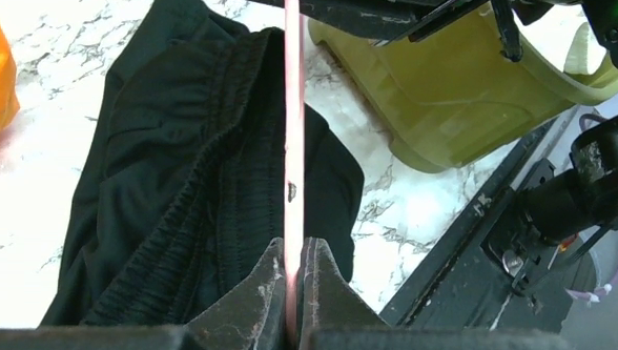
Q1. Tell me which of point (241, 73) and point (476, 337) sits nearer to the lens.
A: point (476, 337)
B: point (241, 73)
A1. A

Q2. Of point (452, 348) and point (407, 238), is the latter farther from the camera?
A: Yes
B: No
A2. A

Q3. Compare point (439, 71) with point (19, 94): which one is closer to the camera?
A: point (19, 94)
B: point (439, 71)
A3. A

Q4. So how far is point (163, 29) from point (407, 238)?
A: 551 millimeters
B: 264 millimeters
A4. B

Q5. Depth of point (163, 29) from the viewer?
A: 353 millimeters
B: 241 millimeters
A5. A

